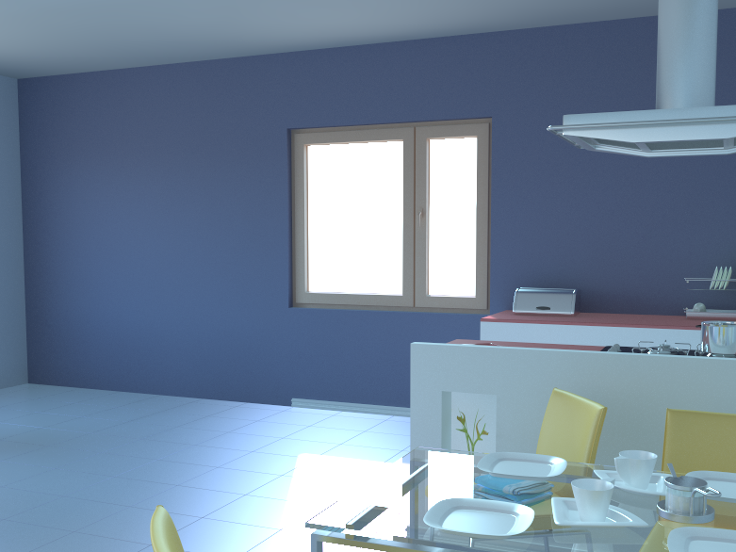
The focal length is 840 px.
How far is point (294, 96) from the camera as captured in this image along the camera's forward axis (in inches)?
231

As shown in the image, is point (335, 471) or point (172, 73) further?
point (172, 73)

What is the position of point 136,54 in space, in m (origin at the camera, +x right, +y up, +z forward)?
(-1.63, 1.56, 5.95)

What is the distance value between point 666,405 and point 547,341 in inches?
69.3

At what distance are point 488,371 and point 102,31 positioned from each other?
3.57 m

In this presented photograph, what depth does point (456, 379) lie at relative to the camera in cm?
318

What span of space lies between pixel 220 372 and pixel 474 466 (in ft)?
13.8

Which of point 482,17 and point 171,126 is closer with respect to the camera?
point 482,17

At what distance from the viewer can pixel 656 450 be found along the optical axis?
2.90 metres

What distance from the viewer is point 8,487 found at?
4046mm

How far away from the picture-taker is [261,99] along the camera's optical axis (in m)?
5.98

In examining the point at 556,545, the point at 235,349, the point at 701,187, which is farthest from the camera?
the point at 235,349

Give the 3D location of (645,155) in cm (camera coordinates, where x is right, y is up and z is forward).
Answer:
(113, 49, 343)

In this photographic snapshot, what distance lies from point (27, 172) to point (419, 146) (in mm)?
3379

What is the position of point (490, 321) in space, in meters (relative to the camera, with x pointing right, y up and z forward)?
(0.70, -0.26, 4.77)

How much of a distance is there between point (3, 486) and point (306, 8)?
3.00 meters

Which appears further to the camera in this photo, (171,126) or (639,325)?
(171,126)

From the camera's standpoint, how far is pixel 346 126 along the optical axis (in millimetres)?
5799

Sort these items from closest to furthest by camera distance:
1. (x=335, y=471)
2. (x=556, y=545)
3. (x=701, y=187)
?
1. (x=556, y=545)
2. (x=335, y=471)
3. (x=701, y=187)

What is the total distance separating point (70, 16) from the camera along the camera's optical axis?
16.2 ft

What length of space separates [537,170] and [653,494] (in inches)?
138

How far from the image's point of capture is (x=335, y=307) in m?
5.89

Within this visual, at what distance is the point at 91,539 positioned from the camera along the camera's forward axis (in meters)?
3.34
